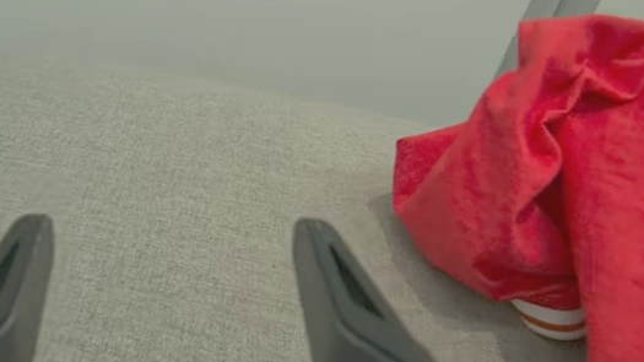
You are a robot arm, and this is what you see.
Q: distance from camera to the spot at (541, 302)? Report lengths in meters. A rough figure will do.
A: approximately 0.27 meters
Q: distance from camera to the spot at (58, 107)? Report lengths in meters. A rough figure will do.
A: approximately 0.34 meters
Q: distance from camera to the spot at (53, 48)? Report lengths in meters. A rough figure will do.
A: approximately 0.70 meters
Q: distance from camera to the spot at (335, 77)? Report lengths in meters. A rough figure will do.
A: approximately 0.76 meters
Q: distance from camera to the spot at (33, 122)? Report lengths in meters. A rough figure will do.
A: approximately 0.31 meters
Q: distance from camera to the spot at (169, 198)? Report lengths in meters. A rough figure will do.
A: approximately 0.29 meters
